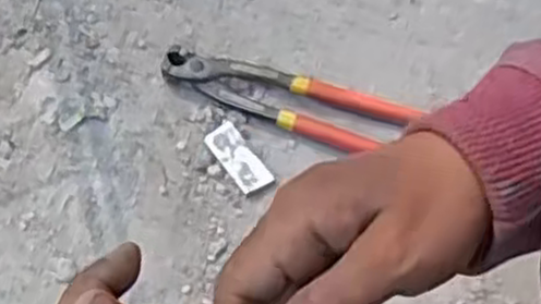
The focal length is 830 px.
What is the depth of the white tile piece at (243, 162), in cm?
61.3
